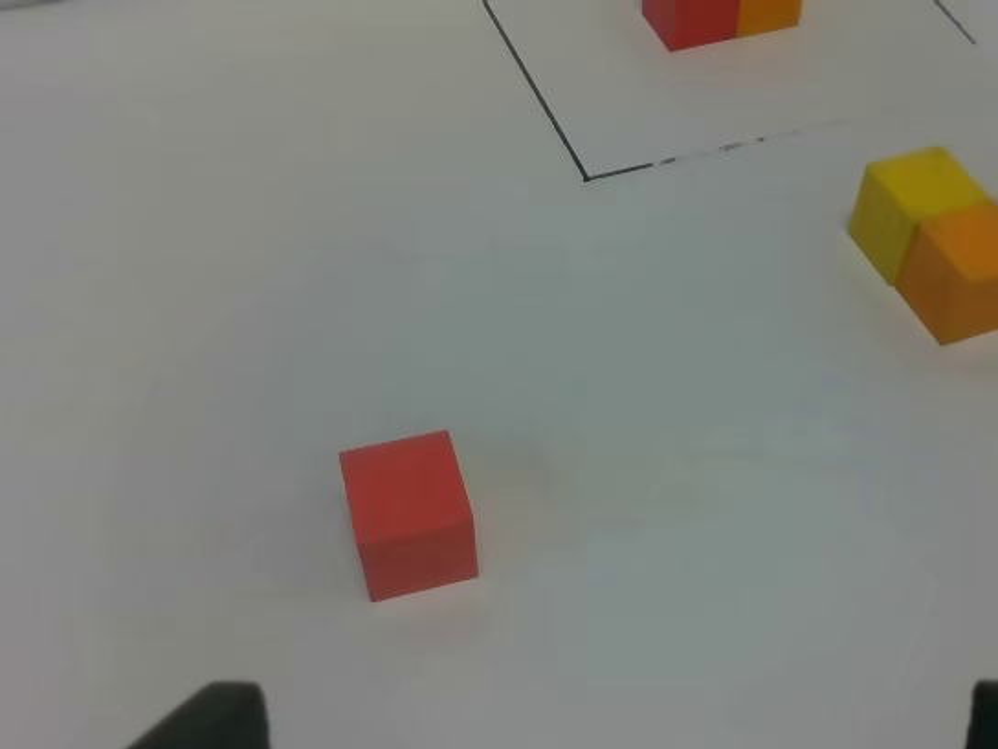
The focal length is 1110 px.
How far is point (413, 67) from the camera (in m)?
0.594
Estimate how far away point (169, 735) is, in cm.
10.6
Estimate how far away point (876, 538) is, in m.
0.426
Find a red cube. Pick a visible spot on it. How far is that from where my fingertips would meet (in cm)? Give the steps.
Where the fingertips would meet: pixel (627, 719), depth ≈ 12.4 cm
Red cube: pixel (410, 516), depth ≈ 37.9 cm
Ahead = object depth − fingertip depth = 37.9 − 12.4 = 25.5 cm
Right of the fingertips ≈ -6.7 cm
Down from the fingertips ≈ -0.7 cm
Distance = √(ahead² + right² + down²) = √(25.5² + (-6.7)² + (-0.7)²) = 26.4 cm
